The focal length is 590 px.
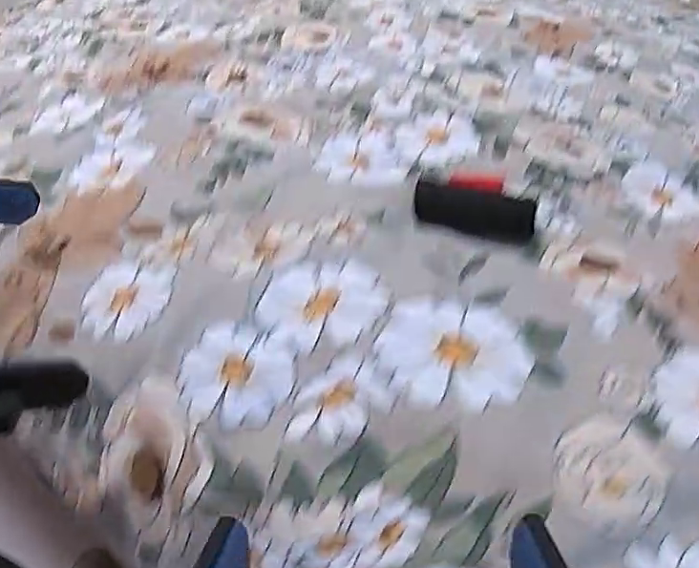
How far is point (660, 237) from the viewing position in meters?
0.411

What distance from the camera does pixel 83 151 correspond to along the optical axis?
483mm

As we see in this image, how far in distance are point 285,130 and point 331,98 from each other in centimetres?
7.4

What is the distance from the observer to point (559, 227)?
409 mm

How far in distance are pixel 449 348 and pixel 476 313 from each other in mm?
35

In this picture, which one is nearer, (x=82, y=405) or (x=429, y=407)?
(x=429, y=407)

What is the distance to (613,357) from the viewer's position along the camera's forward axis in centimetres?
31.0

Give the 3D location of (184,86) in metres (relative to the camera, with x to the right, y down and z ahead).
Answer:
(-0.172, -0.213, 0.579)

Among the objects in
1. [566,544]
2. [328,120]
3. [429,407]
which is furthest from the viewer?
[328,120]

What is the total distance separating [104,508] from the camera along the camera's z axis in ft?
1.020

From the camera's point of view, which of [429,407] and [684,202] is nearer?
[429,407]

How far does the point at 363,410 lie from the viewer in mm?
285

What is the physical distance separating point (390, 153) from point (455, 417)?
0.264m

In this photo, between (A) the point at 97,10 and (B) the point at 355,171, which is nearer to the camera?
(B) the point at 355,171

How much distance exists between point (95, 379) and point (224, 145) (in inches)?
9.28

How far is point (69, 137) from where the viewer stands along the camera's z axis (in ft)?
1.643

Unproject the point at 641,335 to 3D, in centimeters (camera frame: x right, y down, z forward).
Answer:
(17.7, 2.6, 32.5)

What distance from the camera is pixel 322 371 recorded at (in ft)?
0.995

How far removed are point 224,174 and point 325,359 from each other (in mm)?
202

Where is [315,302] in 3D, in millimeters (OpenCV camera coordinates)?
(-19, 10, 338)

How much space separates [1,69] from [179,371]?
0.676m

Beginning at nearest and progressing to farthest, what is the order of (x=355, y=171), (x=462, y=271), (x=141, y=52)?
(x=462, y=271) → (x=355, y=171) → (x=141, y=52)

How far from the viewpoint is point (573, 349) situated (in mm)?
313
